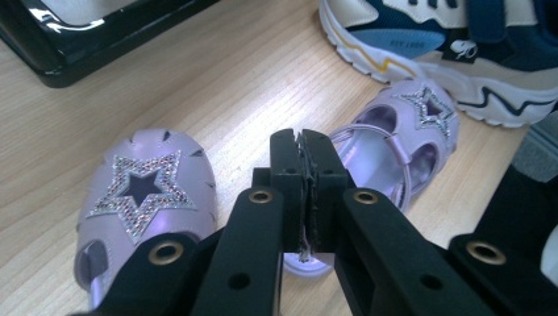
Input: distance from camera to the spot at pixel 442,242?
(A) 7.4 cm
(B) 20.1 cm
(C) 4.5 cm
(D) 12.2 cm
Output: (B) 20.1 cm
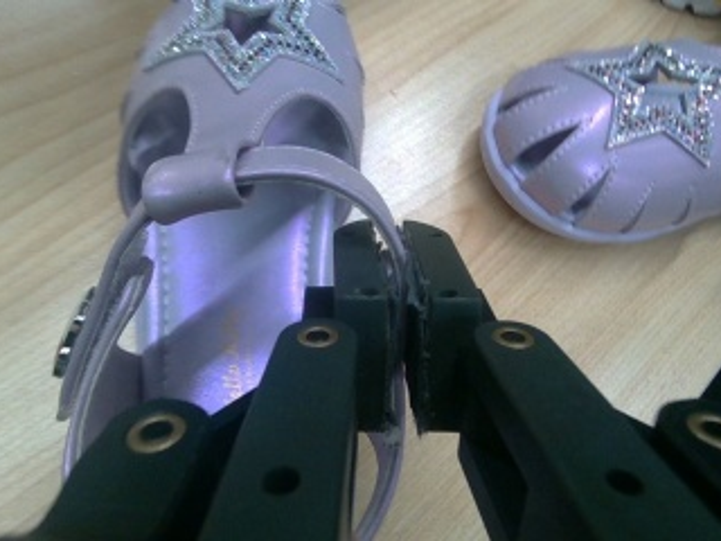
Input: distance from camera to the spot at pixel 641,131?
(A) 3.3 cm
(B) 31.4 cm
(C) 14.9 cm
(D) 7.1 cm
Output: (C) 14.9 cm
